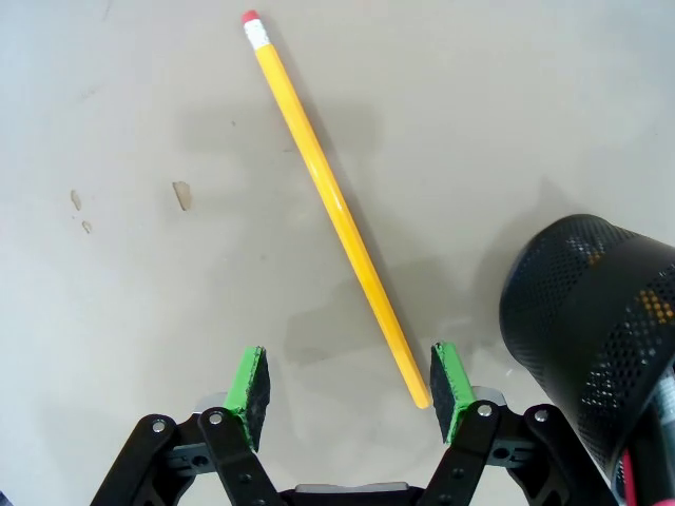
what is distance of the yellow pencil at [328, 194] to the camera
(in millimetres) I'd estimate 144 mm.
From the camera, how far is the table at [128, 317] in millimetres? Looks like 165 mm.
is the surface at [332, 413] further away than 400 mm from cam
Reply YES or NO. NO
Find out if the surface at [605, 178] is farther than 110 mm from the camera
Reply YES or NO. YES
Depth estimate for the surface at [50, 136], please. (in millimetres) 142 mm or so.
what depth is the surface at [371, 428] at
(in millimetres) That's 179 mm.
